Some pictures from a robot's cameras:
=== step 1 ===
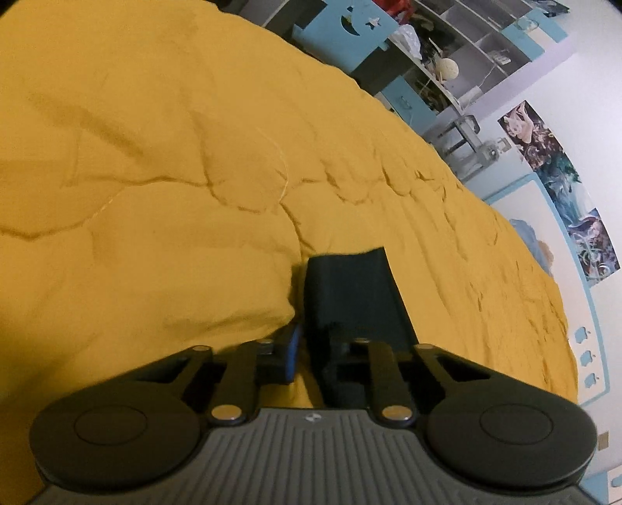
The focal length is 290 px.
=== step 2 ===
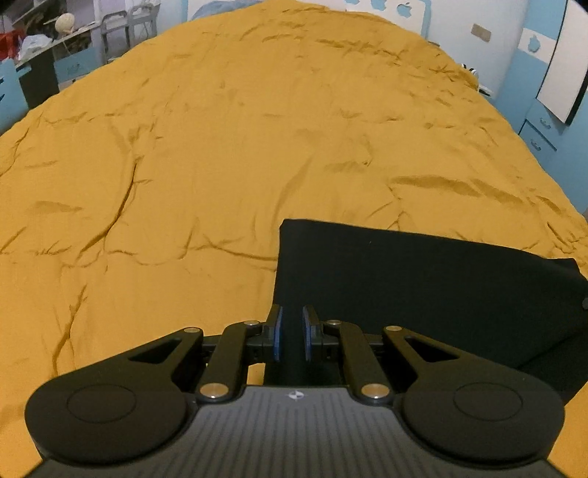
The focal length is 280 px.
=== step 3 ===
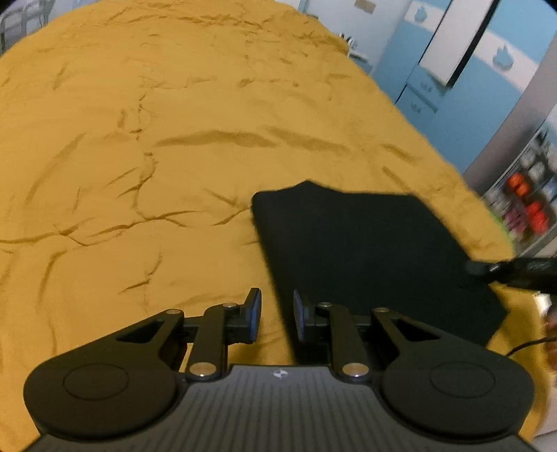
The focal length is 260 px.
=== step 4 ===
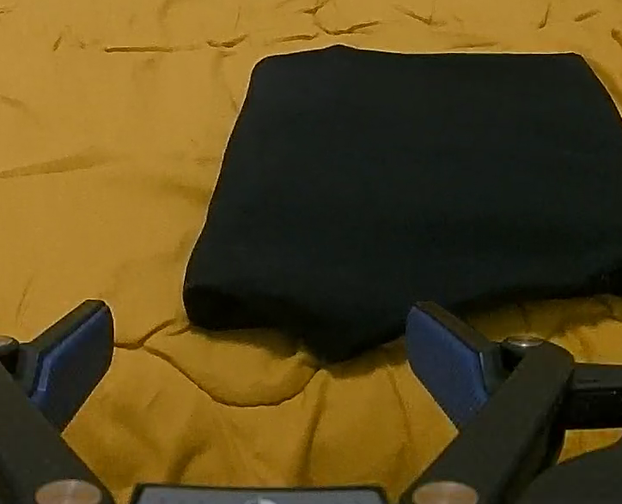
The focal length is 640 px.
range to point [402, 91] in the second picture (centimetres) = 61.8
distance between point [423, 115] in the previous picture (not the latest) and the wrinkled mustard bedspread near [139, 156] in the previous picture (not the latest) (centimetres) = 173.5
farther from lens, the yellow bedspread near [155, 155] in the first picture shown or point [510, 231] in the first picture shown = point [510, 231] in the first picture shown
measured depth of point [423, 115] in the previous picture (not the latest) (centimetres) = 139.8
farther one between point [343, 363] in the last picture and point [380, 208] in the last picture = point [380, 208] in the last picture
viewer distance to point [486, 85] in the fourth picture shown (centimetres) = 38.3
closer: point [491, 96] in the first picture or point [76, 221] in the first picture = point [76, 221] in the first picture
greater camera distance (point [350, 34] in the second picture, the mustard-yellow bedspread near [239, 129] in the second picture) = point [350, 34] in the second picture
